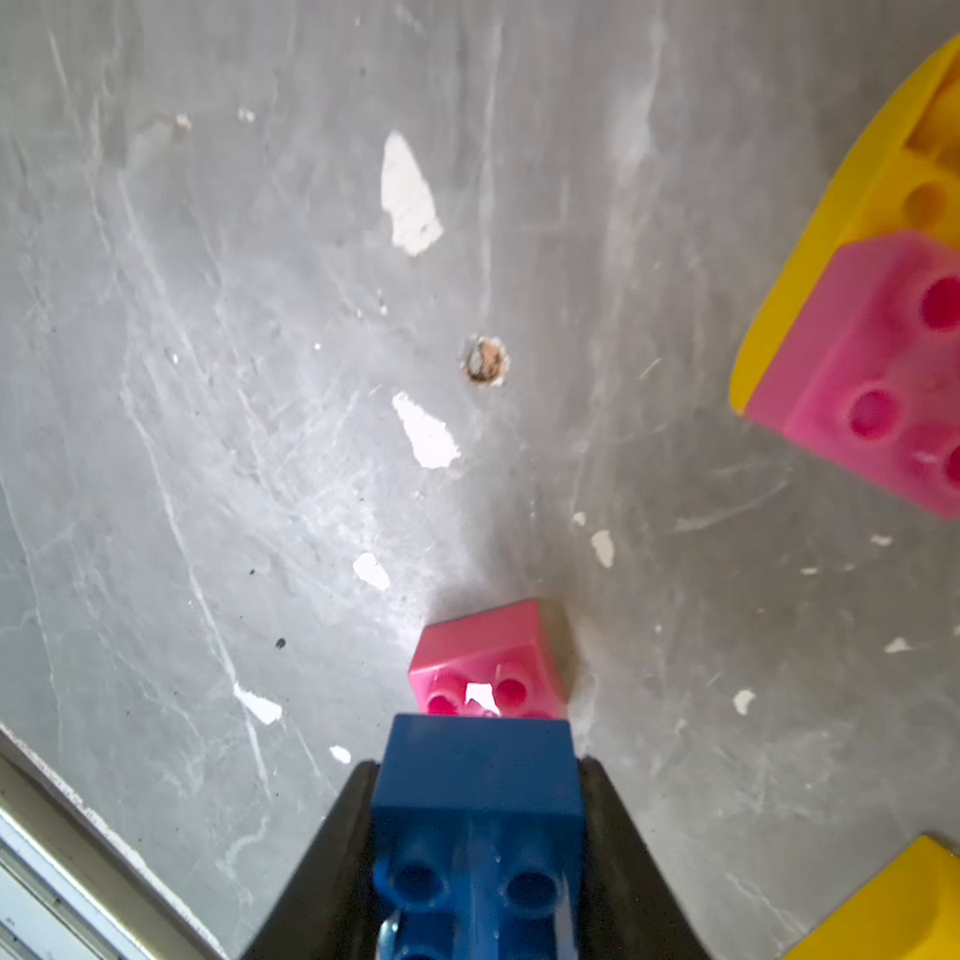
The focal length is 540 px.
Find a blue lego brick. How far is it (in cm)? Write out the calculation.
Location: (479, 802)
Opposite edges: (373, 837), (583, 837)
Apparent size = 583 - 373 = 210 px
True size: about 3.0 cm
Depth = focal length * true size / apparent size = 540 * 3.0 / 210 = 7.7 cm
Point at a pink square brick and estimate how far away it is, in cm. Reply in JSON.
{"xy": [922, 362], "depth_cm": 8.1}
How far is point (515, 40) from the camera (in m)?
0.109
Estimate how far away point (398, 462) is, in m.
0.135
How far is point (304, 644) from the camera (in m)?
0.151
